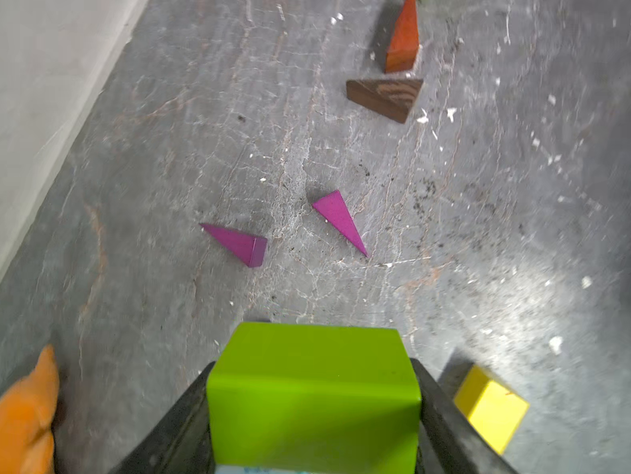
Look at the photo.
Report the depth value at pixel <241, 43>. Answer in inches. 10.6 in
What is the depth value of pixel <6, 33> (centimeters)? 22.7 cm
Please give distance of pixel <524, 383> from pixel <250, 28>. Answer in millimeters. 393 mm
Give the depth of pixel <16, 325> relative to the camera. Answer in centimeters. 30.0 cm
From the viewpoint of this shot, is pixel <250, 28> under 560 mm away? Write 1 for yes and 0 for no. 1
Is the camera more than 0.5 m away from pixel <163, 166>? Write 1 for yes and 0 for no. 0
